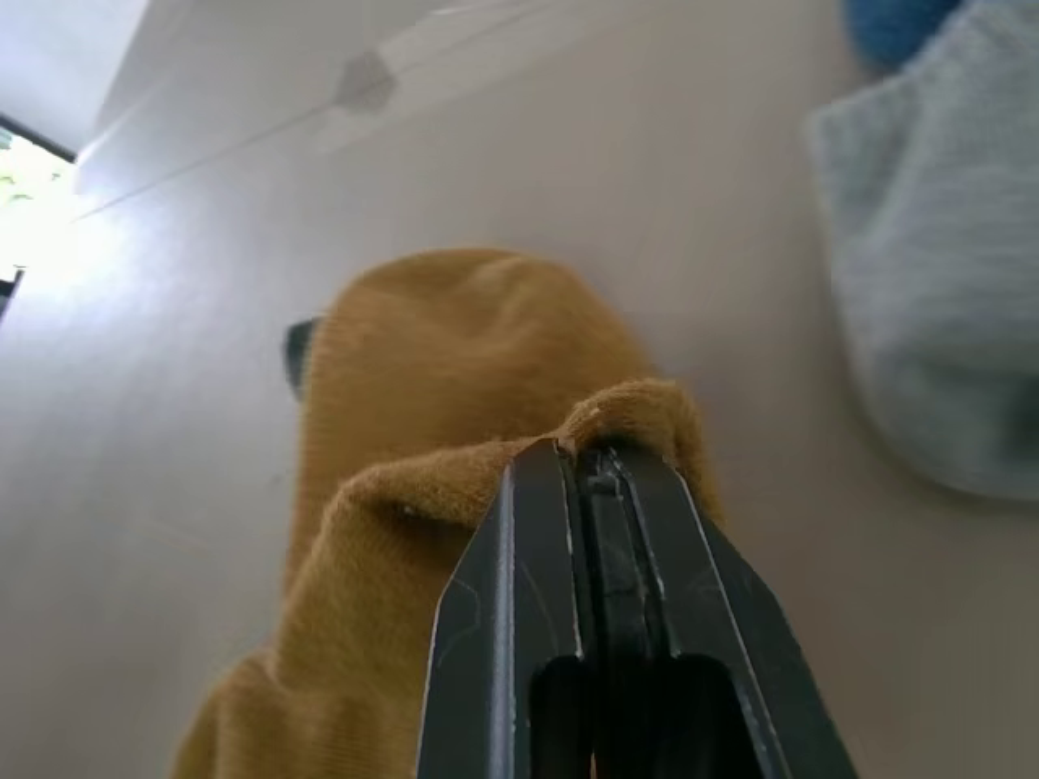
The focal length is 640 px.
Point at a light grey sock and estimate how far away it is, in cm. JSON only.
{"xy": [926, 158], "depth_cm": 10.2}
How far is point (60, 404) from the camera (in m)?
0.410
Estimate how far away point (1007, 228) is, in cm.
9.1
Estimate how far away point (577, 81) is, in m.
0.212
